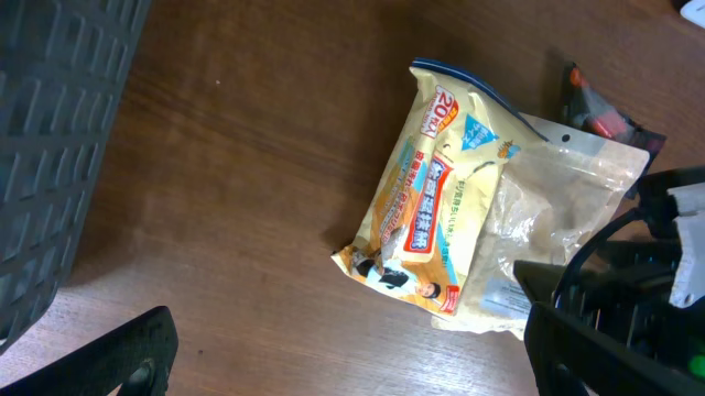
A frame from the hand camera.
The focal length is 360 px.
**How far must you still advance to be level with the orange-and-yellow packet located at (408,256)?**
About 6.9 inches.

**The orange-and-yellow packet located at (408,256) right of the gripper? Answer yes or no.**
Yes.

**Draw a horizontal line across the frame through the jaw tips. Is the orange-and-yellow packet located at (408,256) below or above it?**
Above.

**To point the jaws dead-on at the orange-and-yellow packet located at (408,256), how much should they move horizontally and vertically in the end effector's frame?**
Right: 1.8 inches, down: 4.0 inches.

